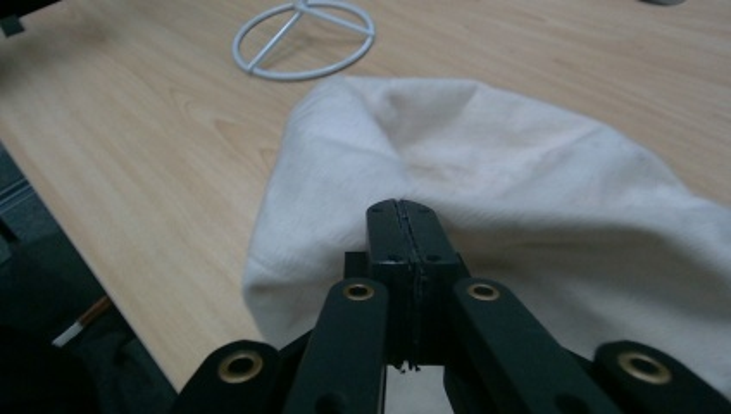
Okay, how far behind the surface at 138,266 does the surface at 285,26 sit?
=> 4.3 in
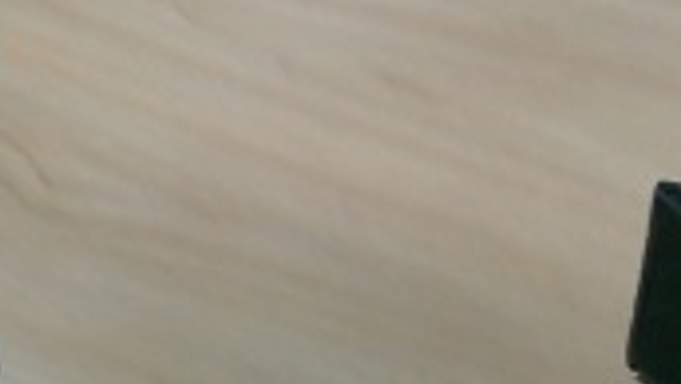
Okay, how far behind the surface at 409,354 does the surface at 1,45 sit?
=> 3.6 in
